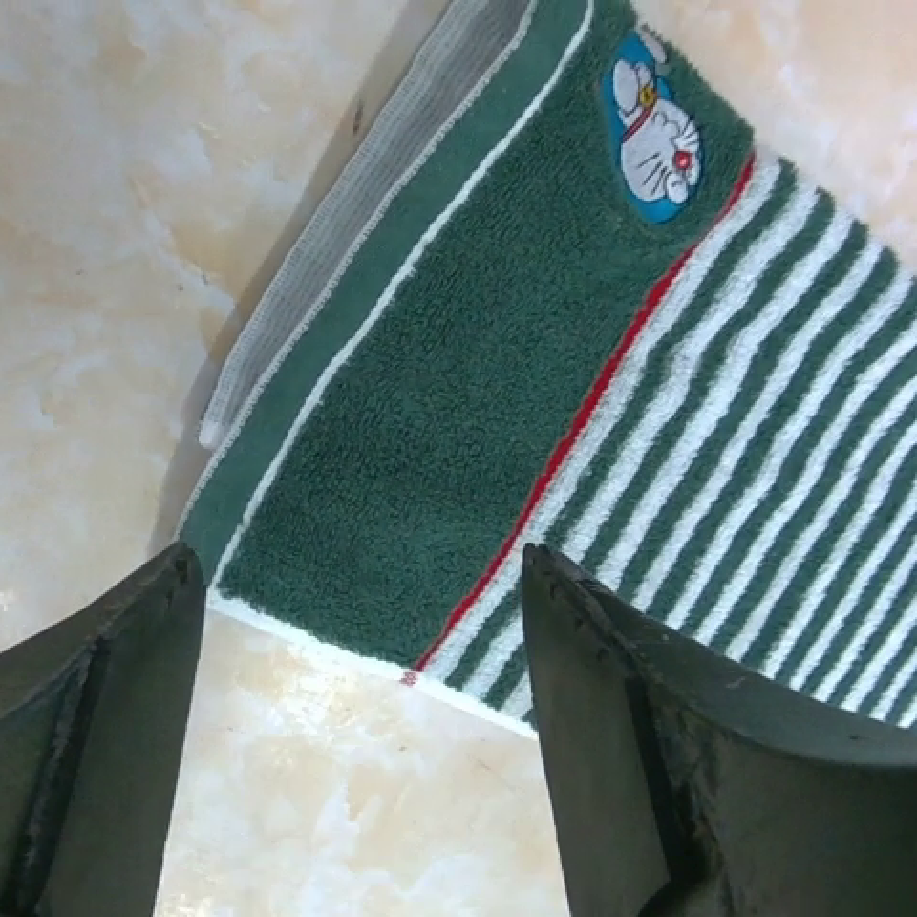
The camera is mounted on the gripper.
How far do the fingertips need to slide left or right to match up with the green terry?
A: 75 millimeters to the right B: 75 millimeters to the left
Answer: A
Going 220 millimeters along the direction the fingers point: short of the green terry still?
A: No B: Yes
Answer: A
